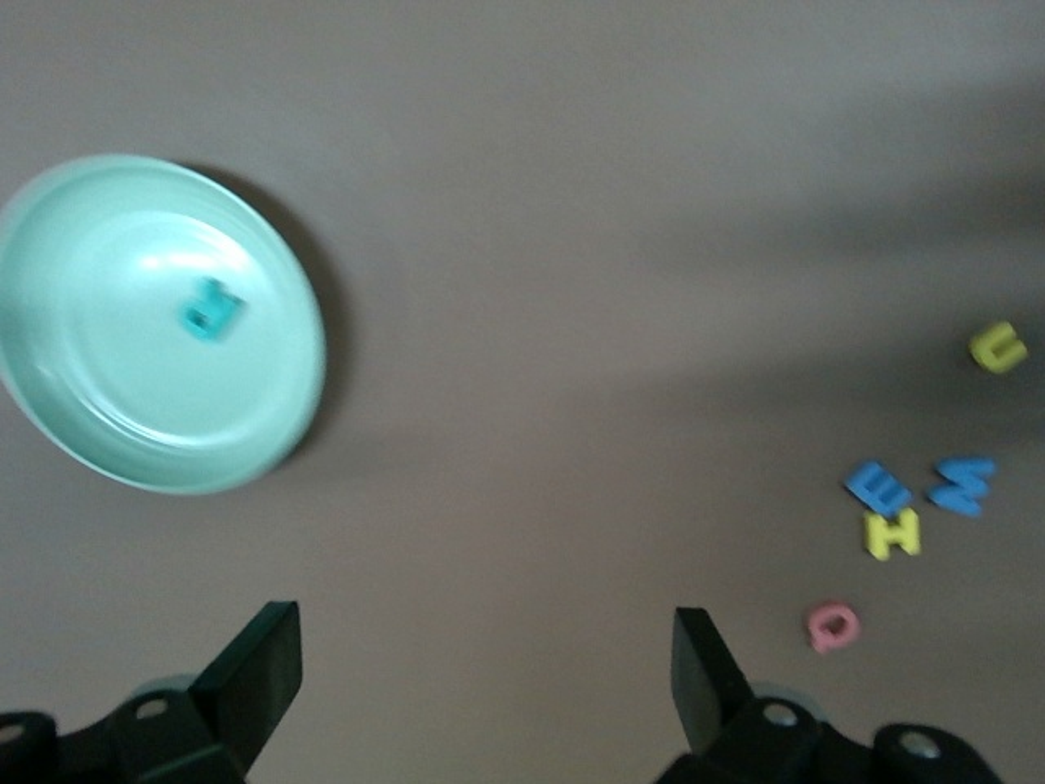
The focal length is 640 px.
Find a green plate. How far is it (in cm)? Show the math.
Position in the image: (160, 327)
Edges: (162, 162), (162, 490)
Apparent size = 490 − 162 = 328 px
Physical size ≈ 19.8 cm
Distance from the camera = focal length × physical size / apparent size = 640 × 19.8 / 328 = 38.6 cm
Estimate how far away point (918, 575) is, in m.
0.434
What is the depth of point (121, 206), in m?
0.363
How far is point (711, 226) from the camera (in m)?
0.371
